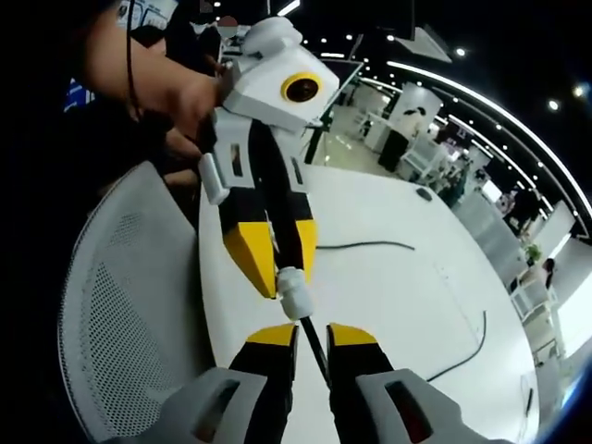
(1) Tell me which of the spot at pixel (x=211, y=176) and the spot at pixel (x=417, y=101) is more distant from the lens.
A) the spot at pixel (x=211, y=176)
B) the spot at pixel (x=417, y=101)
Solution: B)
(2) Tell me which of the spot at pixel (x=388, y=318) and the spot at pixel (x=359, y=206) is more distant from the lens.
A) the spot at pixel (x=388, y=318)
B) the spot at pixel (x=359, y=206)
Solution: B)
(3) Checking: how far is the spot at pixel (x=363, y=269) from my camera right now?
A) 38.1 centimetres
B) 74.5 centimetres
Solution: A)
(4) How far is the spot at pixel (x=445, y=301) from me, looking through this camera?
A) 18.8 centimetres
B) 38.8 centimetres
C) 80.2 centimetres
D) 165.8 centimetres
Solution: B)
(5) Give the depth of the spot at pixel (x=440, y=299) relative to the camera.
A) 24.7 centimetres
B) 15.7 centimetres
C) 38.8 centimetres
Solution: C)
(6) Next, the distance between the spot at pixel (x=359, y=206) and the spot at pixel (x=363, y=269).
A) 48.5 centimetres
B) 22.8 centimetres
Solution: B)
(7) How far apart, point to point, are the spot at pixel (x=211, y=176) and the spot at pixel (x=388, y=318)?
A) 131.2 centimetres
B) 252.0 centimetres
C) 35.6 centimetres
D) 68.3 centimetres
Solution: C)
